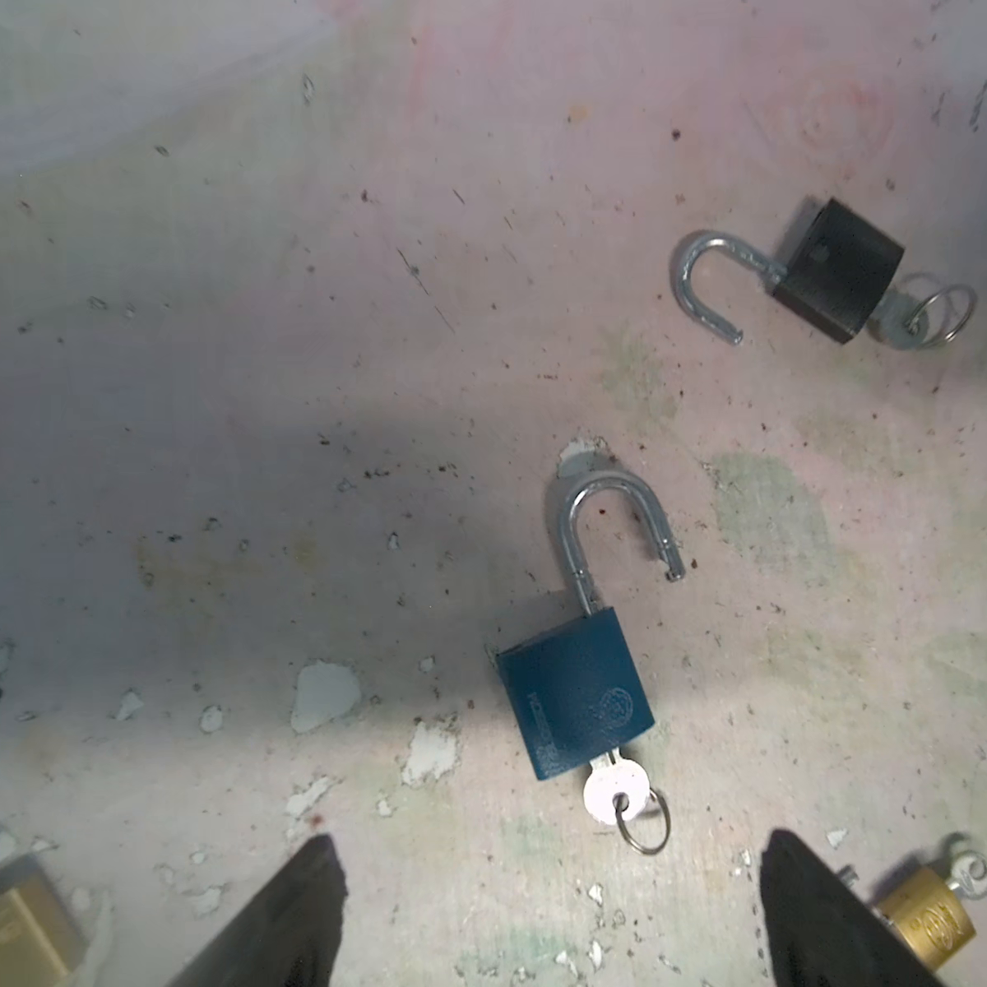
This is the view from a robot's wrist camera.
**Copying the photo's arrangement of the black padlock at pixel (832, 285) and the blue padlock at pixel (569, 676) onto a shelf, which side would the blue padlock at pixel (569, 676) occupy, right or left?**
left

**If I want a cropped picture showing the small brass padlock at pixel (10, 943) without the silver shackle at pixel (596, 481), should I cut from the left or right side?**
right

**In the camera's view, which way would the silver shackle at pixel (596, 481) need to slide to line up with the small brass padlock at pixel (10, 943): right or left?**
left

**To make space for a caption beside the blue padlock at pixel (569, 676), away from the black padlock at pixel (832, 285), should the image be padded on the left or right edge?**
left

